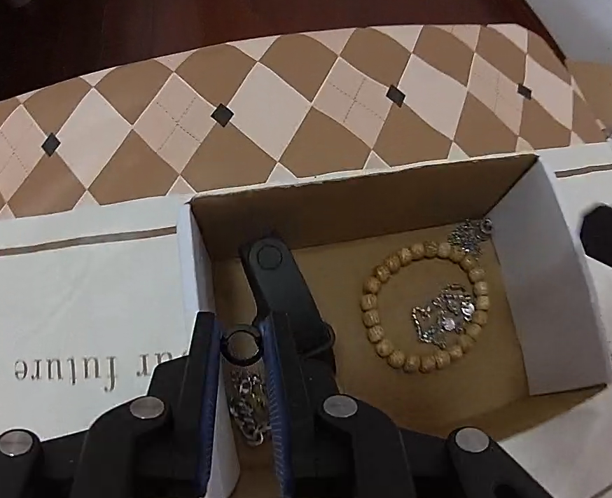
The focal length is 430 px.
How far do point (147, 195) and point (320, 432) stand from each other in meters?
0.201

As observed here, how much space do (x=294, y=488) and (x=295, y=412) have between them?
0.056 ft

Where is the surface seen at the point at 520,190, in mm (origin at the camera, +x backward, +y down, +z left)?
(-214, -29, -119)

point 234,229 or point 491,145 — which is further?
point 491,145

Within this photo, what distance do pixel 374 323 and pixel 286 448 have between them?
15.0cm

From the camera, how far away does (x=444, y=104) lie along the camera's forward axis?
28.6 cm

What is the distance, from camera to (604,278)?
25.3 cm

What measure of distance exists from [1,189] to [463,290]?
300mm

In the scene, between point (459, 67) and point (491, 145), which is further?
point (459, 67)

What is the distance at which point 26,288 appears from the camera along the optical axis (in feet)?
0.704

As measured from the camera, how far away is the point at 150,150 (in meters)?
0.252

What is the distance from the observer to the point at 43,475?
0.061 meters

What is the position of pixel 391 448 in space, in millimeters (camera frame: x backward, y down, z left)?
(-73, 37, -17)

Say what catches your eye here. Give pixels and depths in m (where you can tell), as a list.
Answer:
- open cardboard box [558,297]: 0.194 m
- small black ring [243,344]
- wooden bead bracelet [376,297]
- silver chain [446,314]
- black wristband [285,283]: 0.178 m

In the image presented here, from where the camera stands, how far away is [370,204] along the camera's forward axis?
206 mm

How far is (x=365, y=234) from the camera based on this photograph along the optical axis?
0.784 feet

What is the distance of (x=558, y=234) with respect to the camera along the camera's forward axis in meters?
0.189
